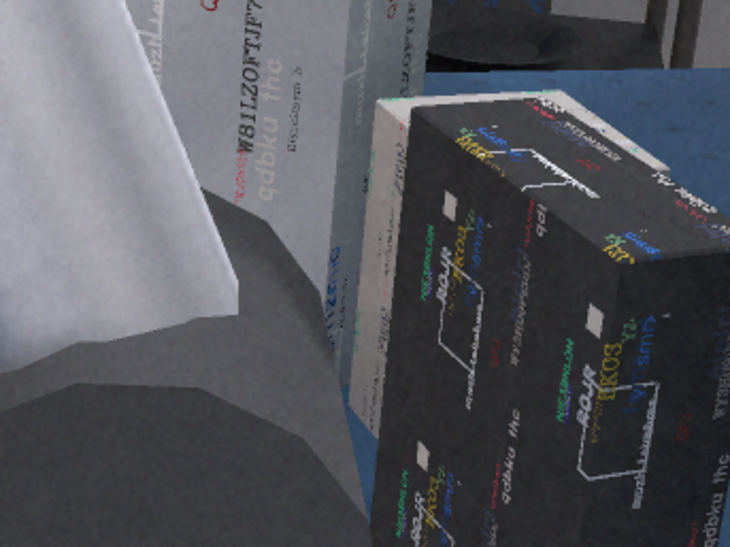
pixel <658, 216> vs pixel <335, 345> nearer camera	pixel <658, 216>
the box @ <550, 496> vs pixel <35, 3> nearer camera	pixel <35, 3>
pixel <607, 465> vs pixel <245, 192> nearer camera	pixel <607, 465>
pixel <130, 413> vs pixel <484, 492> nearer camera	pixel <130, 413>
